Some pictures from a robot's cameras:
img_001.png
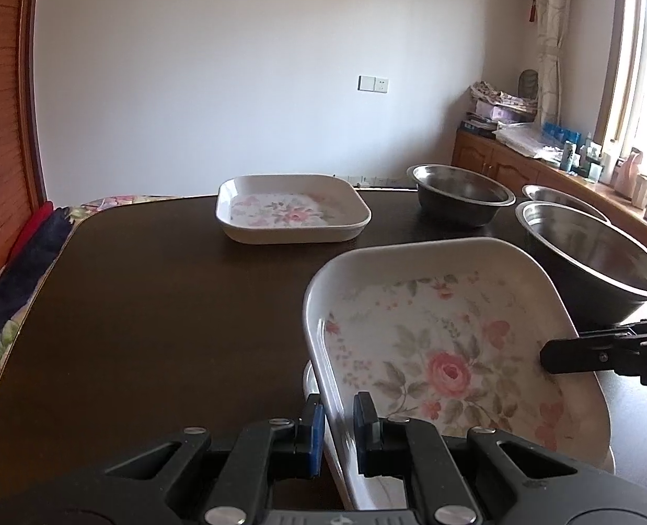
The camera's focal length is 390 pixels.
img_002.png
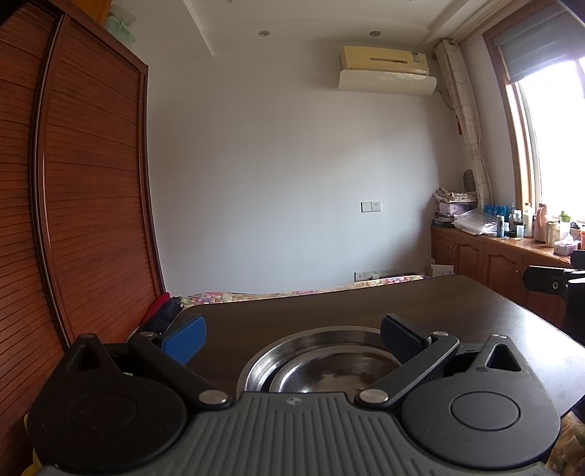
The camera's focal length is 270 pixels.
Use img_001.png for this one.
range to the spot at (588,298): 25.8 centimeters
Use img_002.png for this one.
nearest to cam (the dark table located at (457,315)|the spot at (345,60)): The dark table located at (457,315)
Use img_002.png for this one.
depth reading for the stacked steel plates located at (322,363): 24.8 centimeters
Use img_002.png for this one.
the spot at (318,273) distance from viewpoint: 227.3 centimeters
